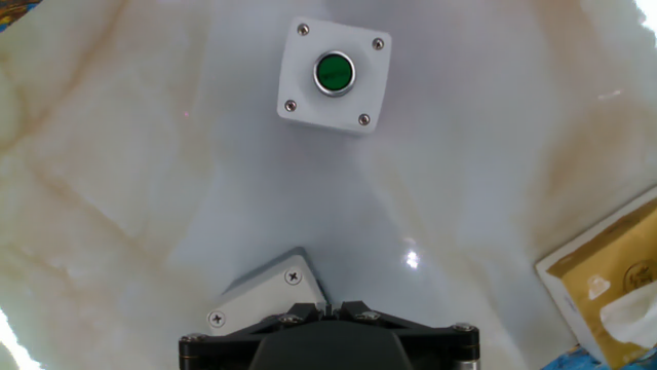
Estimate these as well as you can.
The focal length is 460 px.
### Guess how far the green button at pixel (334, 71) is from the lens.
approximately 313 mm

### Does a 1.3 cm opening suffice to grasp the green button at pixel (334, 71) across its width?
no

